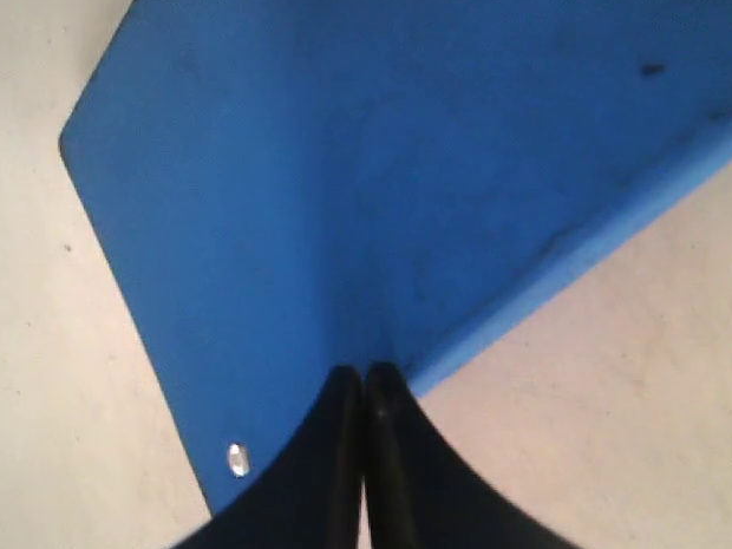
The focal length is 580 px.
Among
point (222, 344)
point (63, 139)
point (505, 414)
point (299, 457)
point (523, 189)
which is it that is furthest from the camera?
point (63, 139)

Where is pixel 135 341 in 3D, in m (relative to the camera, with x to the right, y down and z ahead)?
(-0.080, 0.023, 0.204)

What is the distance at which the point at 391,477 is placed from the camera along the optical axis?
0.264 feet

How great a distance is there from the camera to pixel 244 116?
0.501 feet

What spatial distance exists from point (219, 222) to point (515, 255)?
8.5 cm

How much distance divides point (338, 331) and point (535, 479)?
0.179 feet

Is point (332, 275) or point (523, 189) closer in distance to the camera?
point (523, 189)

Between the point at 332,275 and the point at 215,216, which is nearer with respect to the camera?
the point at 332,275

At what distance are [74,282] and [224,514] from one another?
181mm

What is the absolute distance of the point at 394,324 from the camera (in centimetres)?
12.5

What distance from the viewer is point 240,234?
0.154 metres

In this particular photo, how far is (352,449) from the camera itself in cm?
9.1

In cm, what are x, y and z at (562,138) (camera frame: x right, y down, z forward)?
(3.6, -2.5, 10.5)

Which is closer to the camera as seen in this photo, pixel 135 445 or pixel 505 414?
pixel 505 414

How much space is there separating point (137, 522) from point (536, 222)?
174 mm

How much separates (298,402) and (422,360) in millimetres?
36

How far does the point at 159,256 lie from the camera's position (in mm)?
177

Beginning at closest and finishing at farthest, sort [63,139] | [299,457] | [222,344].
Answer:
[299,457], [222,344], [63,139]

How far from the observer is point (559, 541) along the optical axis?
2.51 inches

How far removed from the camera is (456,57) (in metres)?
0.117

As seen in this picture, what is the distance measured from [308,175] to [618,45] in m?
0.071

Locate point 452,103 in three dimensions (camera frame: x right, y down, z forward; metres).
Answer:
(0.018, -0.035, 0.117)

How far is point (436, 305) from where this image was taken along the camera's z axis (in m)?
0.119
